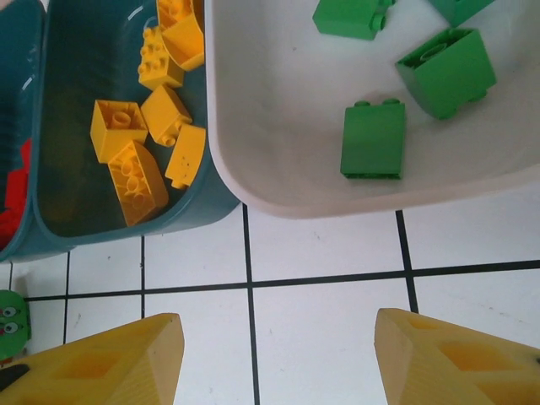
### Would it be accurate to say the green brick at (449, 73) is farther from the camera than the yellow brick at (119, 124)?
No

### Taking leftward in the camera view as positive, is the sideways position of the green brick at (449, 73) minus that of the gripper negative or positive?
Negative

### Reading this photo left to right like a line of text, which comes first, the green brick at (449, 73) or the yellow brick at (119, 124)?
The yellow brick

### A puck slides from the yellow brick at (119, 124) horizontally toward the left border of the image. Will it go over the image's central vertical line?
No

